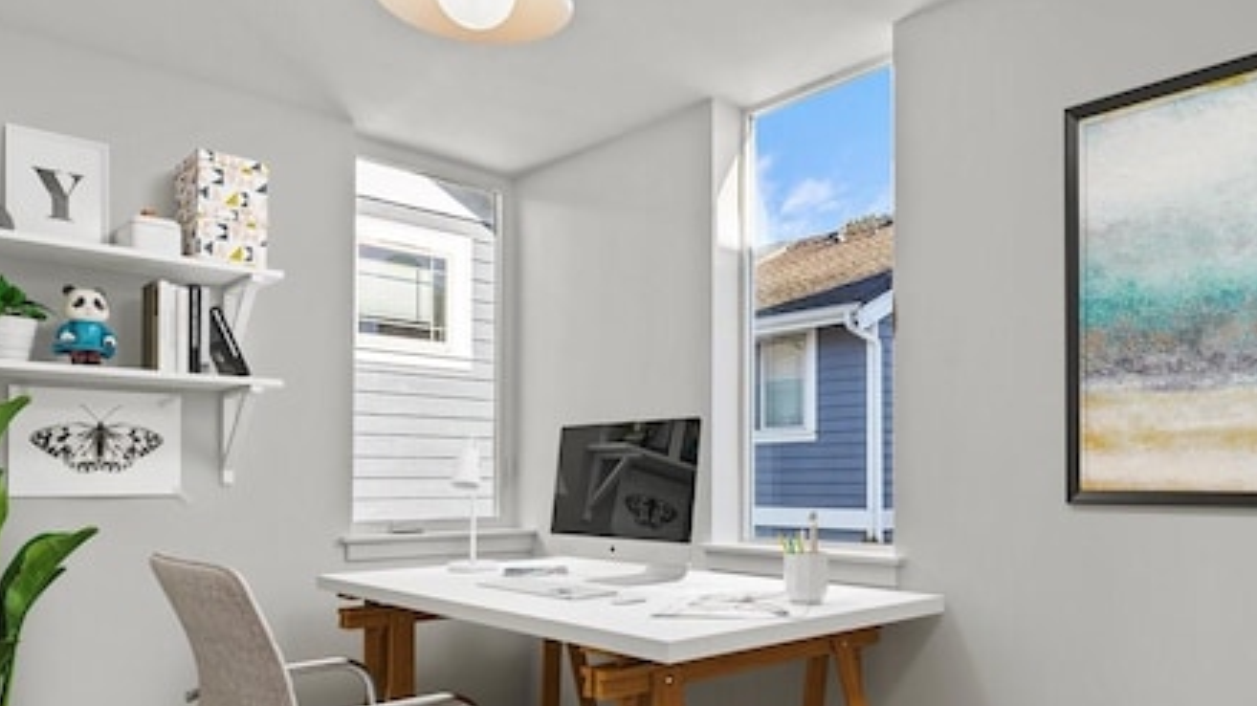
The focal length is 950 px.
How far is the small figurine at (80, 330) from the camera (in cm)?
246.9
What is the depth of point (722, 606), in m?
2.15
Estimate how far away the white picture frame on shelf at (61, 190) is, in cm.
254.9
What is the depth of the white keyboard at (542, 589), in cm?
246.3
